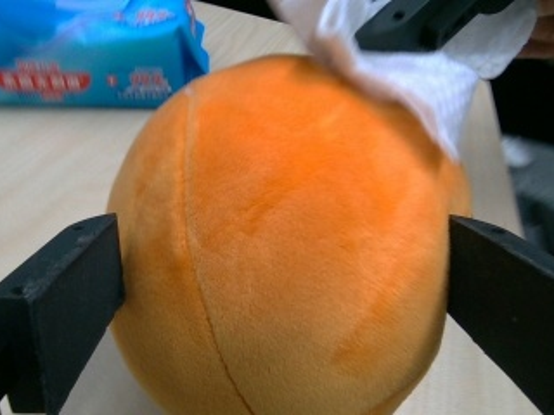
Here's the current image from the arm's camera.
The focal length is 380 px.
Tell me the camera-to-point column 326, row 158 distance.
8.1 centimetres or so.

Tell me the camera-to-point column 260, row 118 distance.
8.3 centimetres or so.

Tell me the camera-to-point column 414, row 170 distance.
8.5 centimetres or so.

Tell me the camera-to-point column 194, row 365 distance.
7.7 centimetres or so.

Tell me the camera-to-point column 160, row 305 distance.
7.8 centimetres or so.

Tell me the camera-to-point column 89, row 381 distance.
13.9 centimetres or so.

